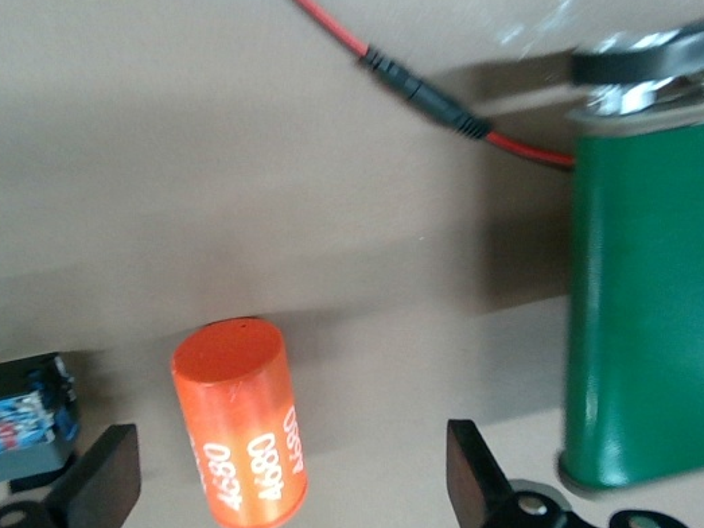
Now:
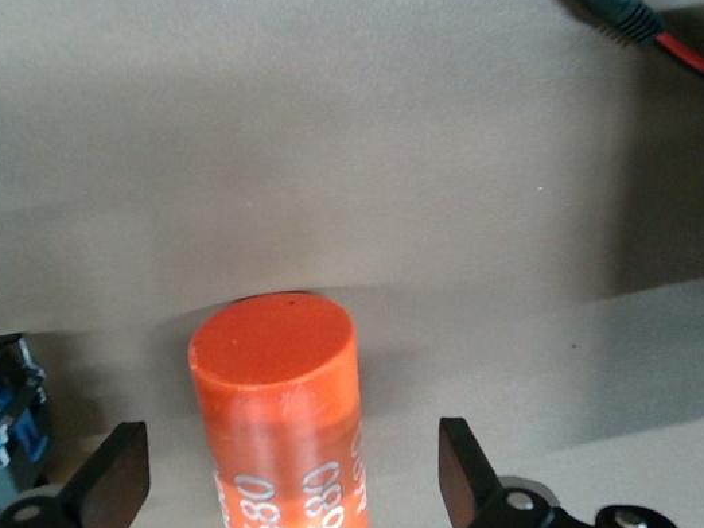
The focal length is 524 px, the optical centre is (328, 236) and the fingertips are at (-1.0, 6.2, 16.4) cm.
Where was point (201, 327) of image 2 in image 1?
[180, 345]
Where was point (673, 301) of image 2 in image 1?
[537, 314]
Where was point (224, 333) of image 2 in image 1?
[195, 348]
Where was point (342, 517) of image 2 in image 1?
[281, 474]
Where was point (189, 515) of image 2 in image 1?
[181, 482]
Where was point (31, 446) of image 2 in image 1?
[67, 430]
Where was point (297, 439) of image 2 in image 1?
[244, 418]
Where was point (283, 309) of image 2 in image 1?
[237, 330]
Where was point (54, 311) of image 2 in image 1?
[80, 337]
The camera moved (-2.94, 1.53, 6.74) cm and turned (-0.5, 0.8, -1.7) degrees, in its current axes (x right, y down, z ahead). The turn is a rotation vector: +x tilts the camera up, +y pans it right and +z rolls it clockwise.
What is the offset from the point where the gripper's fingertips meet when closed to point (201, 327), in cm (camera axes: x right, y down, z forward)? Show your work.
In image 1: (180, 345)
Lens distortion: small
Without the rotation = (180, 345) rotated by (0.5, -0.8, 1.7) degrees = (169, 336)
Shift in x = 169 - 201 = -32 px
Pixels from centre = 169 - 328 = -159 px
Depth = (focal length × move right - pixels from centre × move ahead) / shift = (524 × (-2.94) - (-159) × 6.74) / (-32) = (-1540.56 - (-1071.66)) / (-32) = -468.9 / (-32) = 14.7 cm
Right of the camera = (x - centre x) × depth / focal length = (201 - 328) × 14.7 / 524 = -3.6 cm
Down from the camera = (y - centre y) × depth / focal length = (327 - 236) × 14.7 / 524 = 2.6 cm
From the fingertips = (right, down, depth) - fingertips = (-3.6, 2.6, 14.7) - (-1.0, 6.2, 16.4) = (-2.6, -3.6, -1.7) cm
Would the fingertips close on that exact spot? no
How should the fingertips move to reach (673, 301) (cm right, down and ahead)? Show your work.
In image 1: (537, 314)
Lens distortion: small
Without the rotation = (537, 314) rotated by (0.5, -0.8, 1.7) degrees = (526, 315)
Shift in x = 526 - 673 = -147 px
Pixels from centre = 526 - 328 = 198 px
Depth = (focal length × move right - pixels from centre × move ahead) / shift = (524 × (-2.94) - 198 × 6.74) / (-147) = (-1540.56 - 1334.52) / (-147) = -2875.08 / (-147) = 19.6 cm
Right of the camera ≈ 13.1 cm
Down from the camera ≈ 2.4 cm
From the fingertips = (right, down, depth) - fingertips = (13.1, 2.4, 19.6) - (-1.0, 6.2, 16.4) = (14.1, -3.8, 3.2) cm
Would the fingertips close on that exact spot? no
